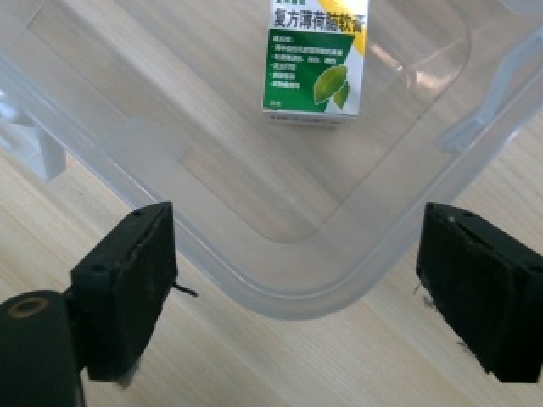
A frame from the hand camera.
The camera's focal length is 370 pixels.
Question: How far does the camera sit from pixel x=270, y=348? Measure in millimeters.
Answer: 230 mm

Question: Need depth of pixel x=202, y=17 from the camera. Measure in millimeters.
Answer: 216 mm

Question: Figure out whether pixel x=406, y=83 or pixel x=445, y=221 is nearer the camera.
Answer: pixel x=445, y=221

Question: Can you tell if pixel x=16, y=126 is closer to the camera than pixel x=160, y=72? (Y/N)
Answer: Y

